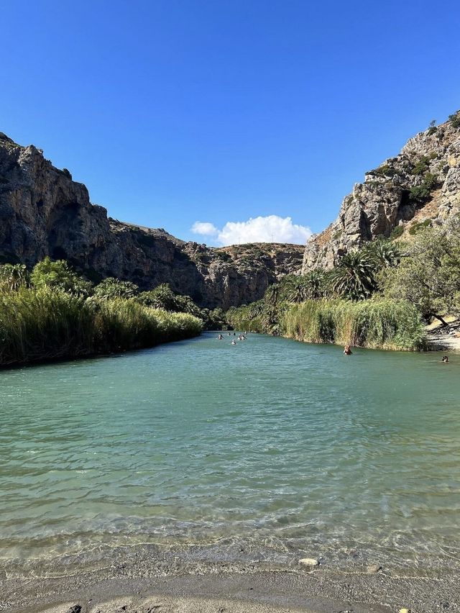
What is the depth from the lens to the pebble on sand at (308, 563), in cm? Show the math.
Edges: (298, 561), (319, 563)
Physical size across the view ≈ 23.0 cm
Size in pixels = √((319 − 298)² + (563 − 561)²) = 21 px
Focal length ≈ 380 px
Distance = focal length × physical size ÷ size in pixels = 380 × 23.0 ÷ 21 = 416.2 cm
